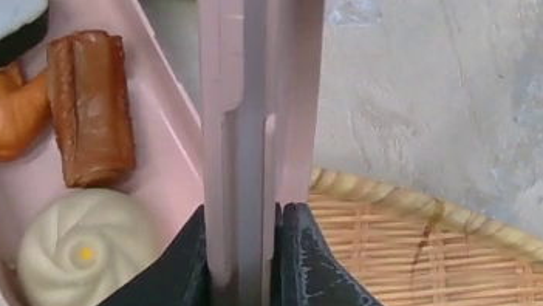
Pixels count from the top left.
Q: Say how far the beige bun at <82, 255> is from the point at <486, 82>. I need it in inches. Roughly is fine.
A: 9 in
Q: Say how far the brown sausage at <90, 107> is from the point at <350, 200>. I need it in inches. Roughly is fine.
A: 5 in
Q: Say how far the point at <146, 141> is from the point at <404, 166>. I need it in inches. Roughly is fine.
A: 5 in
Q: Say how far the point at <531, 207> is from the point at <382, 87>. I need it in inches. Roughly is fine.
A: 4 in
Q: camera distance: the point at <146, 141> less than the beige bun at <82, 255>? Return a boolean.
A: false
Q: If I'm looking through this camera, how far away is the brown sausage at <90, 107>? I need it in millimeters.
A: 296 mm
